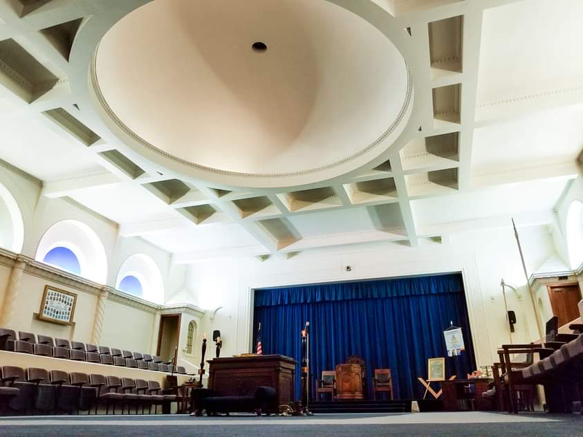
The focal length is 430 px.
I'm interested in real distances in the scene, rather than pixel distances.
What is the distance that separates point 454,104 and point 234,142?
4232 mm

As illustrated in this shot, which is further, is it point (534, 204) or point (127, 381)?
point (534, 204)

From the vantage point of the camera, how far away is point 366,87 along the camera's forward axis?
7.34 m

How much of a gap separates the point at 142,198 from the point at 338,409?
6.60 m

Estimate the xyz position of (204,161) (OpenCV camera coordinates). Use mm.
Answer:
(-1765, -1156, 8781)

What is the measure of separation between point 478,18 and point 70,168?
7797 millimetres

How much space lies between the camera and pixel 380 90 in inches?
286

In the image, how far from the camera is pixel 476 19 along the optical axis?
4934 mm

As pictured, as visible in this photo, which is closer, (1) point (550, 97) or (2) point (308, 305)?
(1) point (550, 97)

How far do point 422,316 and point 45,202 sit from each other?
991 cm

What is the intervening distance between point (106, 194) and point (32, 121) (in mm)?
2687

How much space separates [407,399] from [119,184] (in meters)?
8.54

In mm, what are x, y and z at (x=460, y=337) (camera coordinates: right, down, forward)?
(4306, 3027, 11062)

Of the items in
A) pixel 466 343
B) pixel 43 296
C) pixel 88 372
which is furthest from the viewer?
pixel 466 343

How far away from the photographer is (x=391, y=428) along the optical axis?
2523mm

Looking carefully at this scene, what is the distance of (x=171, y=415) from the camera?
21.0ft

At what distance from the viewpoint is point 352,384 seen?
1086 centimetres

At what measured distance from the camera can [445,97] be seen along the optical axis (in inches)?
261

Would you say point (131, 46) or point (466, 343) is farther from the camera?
point (466, 343)

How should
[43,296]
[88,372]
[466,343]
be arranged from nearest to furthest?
[88,372]
[43,296]
[466,343]

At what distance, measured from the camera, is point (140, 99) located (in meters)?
7.55

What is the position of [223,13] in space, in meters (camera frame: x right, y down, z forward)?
(-0.99, -3.00, 6.33)

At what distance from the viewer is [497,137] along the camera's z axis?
7.73 metres
